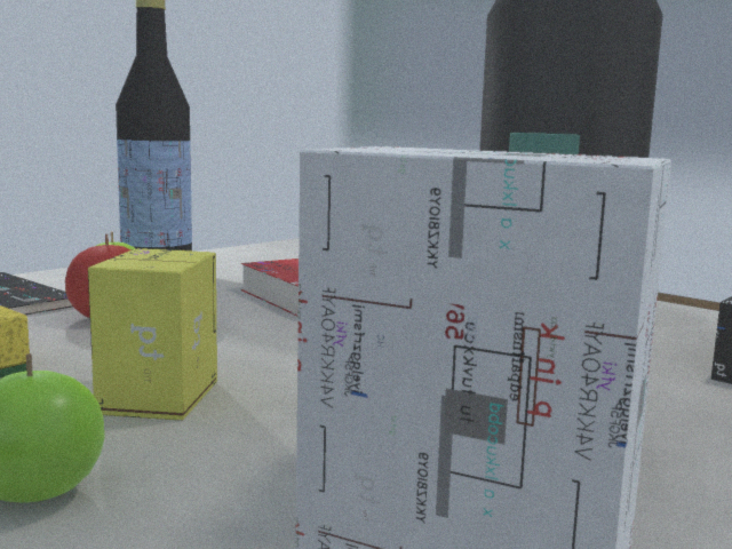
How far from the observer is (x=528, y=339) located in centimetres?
21.9

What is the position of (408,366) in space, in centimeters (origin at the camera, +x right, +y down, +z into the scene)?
(1.3, 2.8, 23.7)

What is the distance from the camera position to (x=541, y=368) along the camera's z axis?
219mm

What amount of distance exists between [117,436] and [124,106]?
45.6 cm

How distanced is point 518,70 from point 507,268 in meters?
0.189

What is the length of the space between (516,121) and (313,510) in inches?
8.52

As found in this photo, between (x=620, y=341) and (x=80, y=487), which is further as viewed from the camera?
(x=80, y=487)

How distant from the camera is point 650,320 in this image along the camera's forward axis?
0.243 metres

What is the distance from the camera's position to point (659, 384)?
21.35 inches

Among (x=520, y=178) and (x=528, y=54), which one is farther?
(x=528, y=54)

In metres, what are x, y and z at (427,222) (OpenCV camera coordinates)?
(0.018, -0.015, 0.227)

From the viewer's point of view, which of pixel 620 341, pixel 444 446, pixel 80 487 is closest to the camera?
pixel 620 341

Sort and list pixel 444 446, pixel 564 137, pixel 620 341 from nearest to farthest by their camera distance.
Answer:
pixel 620 341, pixel 444 446, pixel 564 137

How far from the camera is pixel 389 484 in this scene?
24.7 cm

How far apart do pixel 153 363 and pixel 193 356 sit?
0.027 metres

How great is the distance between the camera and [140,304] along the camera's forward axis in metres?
0.442

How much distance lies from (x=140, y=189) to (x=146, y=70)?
0.121m

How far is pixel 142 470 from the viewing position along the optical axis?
389 millimetres

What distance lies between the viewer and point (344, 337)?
24.5 cm

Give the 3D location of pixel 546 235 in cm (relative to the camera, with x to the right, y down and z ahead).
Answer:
(5.0, -1.1, 21.2)

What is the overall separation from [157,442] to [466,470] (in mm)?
241

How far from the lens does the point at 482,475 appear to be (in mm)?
232
